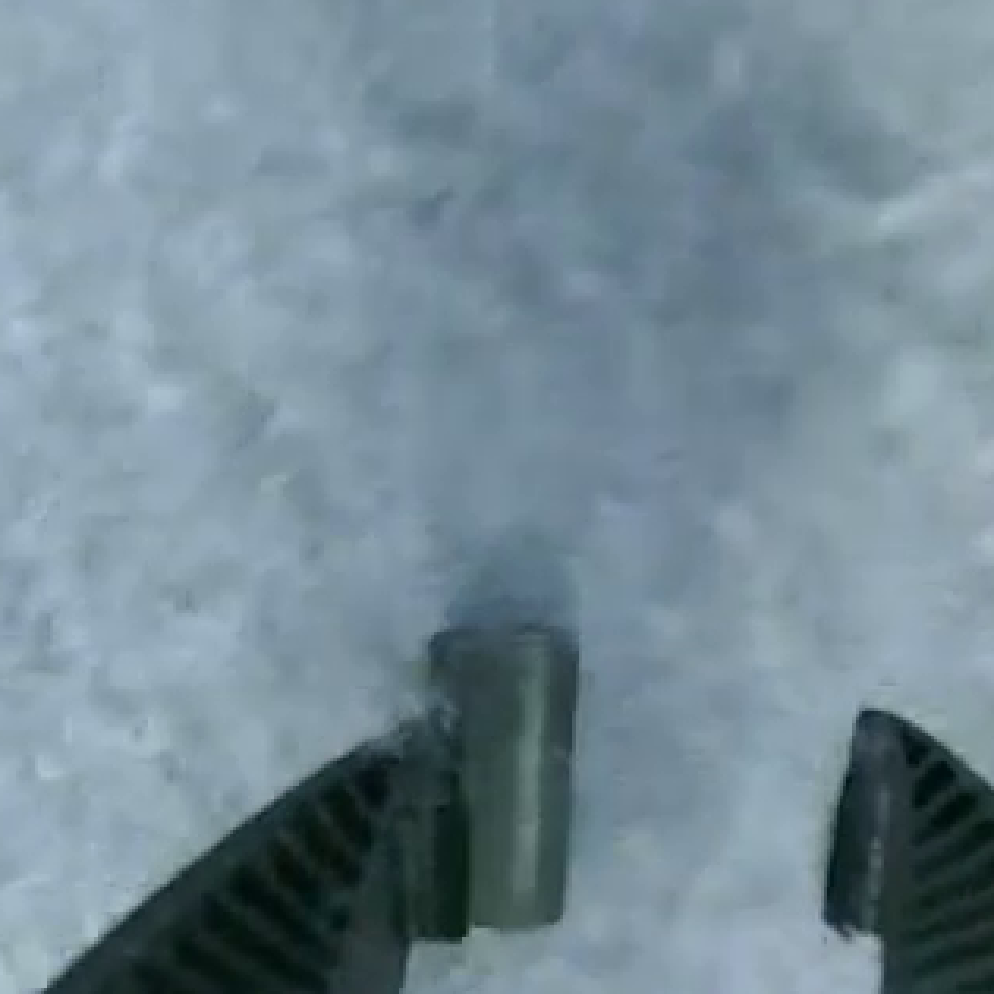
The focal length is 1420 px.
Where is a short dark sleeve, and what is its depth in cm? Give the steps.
Pixel: (504, 778)
Opposite edges: (500, 930), (503, 628)
Apparent span = sqrt((503 - 500)^2 + (930 - 628)^2) = 302 px
Actual span ≈ 3.6 cm
Distance = focal length * actual span / apparent span = 1420 * 3.6 / 302 = 16.9 cm
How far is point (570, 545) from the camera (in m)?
0.18
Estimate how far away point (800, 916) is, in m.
0.18
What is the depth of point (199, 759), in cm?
17.9
